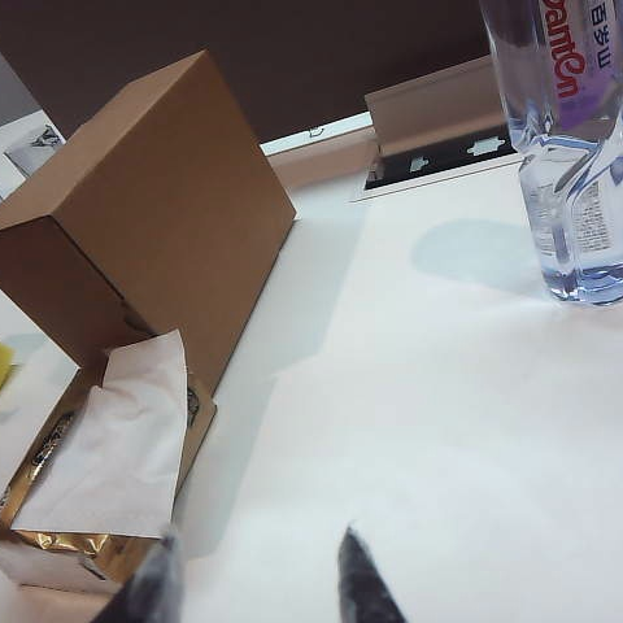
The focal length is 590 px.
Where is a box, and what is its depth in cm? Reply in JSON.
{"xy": [143, 248], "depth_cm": 39.1}
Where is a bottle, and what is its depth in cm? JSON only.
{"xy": [573, 157], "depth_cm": 29.7}
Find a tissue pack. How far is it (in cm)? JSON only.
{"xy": [92, 482], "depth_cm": 33.7}
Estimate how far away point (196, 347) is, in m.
0.426
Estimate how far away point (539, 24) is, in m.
0.257
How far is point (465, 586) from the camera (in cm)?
27.1
